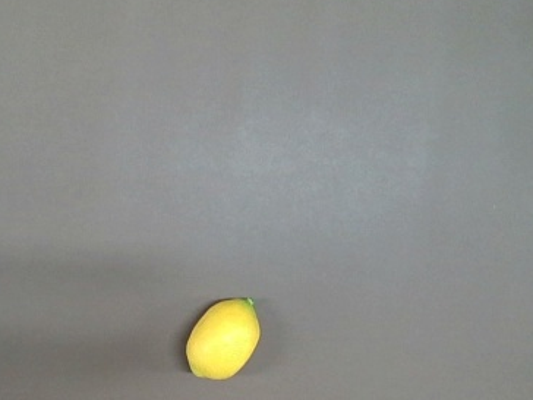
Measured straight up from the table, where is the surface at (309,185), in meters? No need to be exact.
0.00
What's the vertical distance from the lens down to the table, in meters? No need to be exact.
0.58
